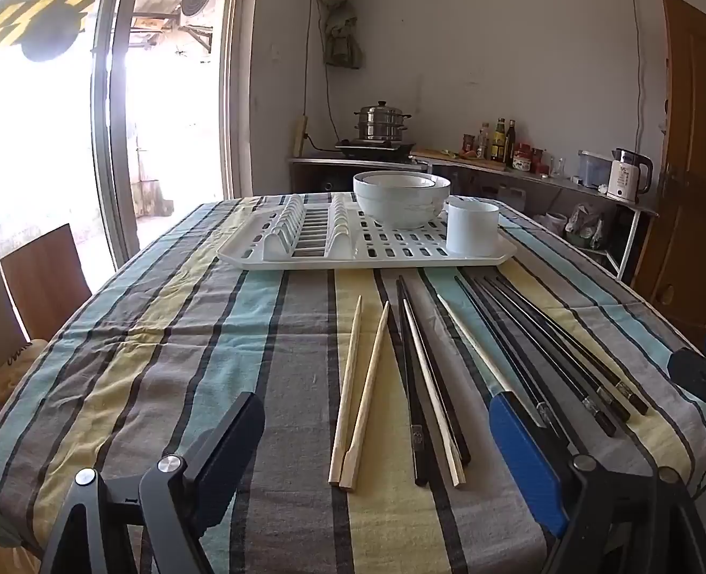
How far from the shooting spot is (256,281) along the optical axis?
14.09 inches

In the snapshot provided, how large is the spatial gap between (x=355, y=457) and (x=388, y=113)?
1686mm

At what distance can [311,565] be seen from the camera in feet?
0.356

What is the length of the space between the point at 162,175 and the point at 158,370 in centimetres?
278.6

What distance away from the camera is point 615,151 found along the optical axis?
1.020 meters

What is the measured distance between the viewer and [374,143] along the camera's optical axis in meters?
1.510

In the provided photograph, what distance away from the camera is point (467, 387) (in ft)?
0.702

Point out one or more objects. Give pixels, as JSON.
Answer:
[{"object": "white dish rack", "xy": [366, 252]}]

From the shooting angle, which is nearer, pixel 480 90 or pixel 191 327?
pixel 191 327

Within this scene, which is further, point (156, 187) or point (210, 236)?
point (156, 187)

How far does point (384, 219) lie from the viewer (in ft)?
1.607

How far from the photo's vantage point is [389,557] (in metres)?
0.112

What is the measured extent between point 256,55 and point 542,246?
1.474 m

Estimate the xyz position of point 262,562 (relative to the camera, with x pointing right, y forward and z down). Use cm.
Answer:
(-4.5, 10.8, 12.5)

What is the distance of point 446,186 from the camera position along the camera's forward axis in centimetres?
46.6

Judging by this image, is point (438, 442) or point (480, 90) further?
point (480, 90)

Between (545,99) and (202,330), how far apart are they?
191.2 centimetres

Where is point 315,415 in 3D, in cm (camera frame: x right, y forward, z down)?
(-2.5, 19.6, 8.0)
